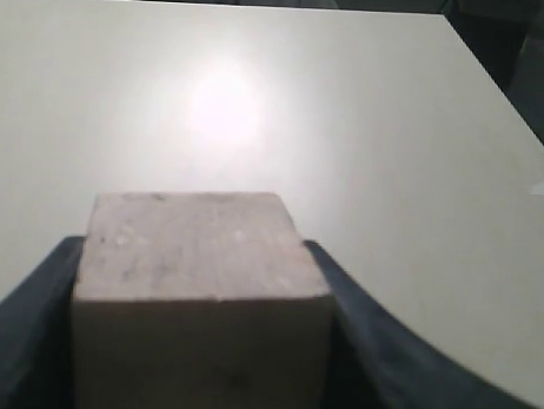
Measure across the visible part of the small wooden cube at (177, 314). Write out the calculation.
True size ~ 3.8 cm
Edges: (72, 314), (330, 314)
Apparent size = 330 - 72 = 258 px
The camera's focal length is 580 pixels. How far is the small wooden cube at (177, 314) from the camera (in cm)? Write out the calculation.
Distance from the camera = focal length * true size / apparent size = 580 * 3.8 / 258 = 8.5 cm
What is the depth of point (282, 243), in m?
0.10
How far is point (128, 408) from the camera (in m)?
0.06
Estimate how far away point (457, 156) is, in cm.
54.7
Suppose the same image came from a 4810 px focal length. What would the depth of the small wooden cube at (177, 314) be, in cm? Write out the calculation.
Distance from the camera = focal length * true size / apparent size = 4810 * 3.8 / 258 = 70.8 cm
